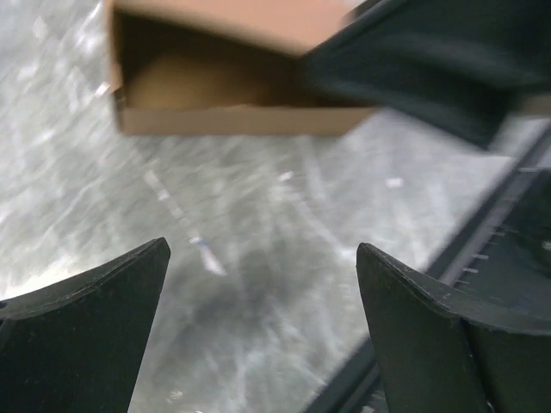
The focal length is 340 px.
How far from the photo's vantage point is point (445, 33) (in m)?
0.109

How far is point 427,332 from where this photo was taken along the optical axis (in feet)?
0.264

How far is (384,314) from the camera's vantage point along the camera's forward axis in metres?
0.112

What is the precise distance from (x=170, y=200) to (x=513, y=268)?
32.7cm

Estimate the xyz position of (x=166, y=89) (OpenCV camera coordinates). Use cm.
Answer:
(-7.8, -8.7, 24.3)

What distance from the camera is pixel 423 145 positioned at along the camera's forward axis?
0.329 metres

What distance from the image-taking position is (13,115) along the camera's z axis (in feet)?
0.668

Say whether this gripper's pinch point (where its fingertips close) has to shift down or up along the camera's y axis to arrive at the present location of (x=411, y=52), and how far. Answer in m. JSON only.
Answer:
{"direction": "up", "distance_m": 0.072}

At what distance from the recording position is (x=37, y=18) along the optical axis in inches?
8.82

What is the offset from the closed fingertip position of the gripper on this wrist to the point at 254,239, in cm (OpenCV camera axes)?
(-0.8, 0.4, 9.1)

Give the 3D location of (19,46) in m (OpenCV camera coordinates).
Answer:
(-0.165, -0.104, 0.215)

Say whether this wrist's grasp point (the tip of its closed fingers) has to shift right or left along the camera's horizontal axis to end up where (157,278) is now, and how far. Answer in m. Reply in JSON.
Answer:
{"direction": "left", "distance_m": 0.042}

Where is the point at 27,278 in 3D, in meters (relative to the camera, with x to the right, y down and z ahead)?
(-0.137, 0.039, 0.186)

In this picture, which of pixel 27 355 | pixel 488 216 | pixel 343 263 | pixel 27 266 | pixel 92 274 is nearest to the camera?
pixel 27 355

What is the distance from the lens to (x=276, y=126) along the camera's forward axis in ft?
0.827

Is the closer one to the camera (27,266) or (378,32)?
(378,32)

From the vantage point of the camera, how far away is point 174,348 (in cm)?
20.4

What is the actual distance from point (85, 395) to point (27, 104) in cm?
19.7

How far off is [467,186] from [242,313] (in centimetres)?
26.2

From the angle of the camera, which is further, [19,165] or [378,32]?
[19,165]

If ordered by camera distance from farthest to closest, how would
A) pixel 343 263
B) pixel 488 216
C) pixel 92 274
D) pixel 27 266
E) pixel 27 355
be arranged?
1. pixel 488 216
2. pixel 343 263
3. pixel 27 266
4. pixel 92 274
5. pixel 27 355

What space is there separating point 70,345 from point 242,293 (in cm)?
15.2

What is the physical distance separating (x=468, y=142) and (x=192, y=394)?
198 mm

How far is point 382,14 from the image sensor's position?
113 mm

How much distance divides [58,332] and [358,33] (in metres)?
0.128

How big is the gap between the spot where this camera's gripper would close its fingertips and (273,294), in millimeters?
96
